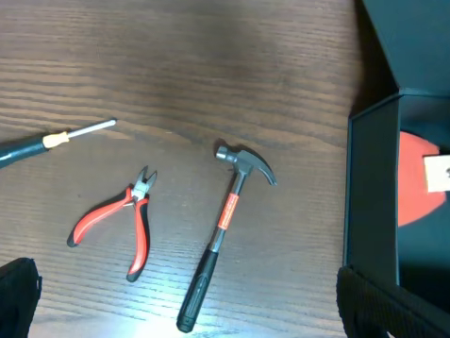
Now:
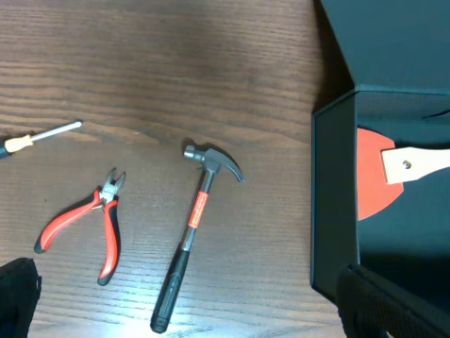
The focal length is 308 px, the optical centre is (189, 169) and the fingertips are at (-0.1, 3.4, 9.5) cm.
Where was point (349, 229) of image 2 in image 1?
[387, 238]
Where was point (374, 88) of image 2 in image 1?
[419, 92]
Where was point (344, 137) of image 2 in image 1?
[384, 142]
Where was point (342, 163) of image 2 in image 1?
[382, 169]
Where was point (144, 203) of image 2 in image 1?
[175, 202]
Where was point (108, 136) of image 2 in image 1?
[141, 135]
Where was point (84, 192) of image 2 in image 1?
[116, 189]
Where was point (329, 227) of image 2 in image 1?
[364, 235]
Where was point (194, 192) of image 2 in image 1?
[224, 193]
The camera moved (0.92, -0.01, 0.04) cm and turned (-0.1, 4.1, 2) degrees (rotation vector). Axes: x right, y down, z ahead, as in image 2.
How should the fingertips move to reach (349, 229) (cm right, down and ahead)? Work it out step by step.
Match in image 1: (387, 238)
Lens distortion: small, but the parallax is too slight for a reliable depth
Depth ≈ 25.3 cm
Right of the camera ≈ 13.3 cm
Down from the camera ≈ 5.0 cm
From the fingertips = (right, down, depth) − fingertips = (13.3, 5.0, 25.3) − (-0.1, 3.4, 9.5) = (13.4, 1.6, 15.8) cm
If I closed now, would that point be between the fingertips? no
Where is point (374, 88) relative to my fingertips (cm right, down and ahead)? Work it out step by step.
Match in image 1: (419, 92)
Lens distortion: small, but the parallax is too slight for a reliable depth
Depth ≈ 25.1 cm
Right of the camera ≈ 15.3 cm
Down from the camera ≈ -6.7 cm
From the fingertips = (right, down, depth) − fingertips = (15.3, -6.7, 25.1) − (-0.1, 3.4, 9.5) = (15.4, -10.1, 15.6) cm
If I closed now, would that point be between the fingertips? no
